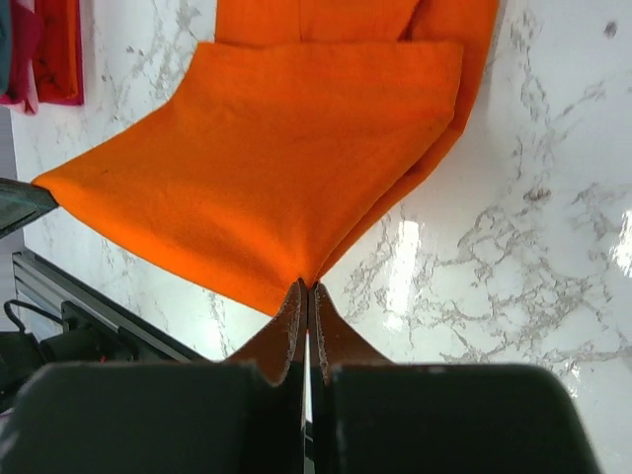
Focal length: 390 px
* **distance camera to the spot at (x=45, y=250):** 24.3in
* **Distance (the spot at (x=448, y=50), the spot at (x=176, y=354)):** 16.0in
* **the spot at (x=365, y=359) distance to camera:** 3.0in
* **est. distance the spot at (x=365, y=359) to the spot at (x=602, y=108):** 7.7in
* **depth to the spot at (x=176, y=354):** 17.5in
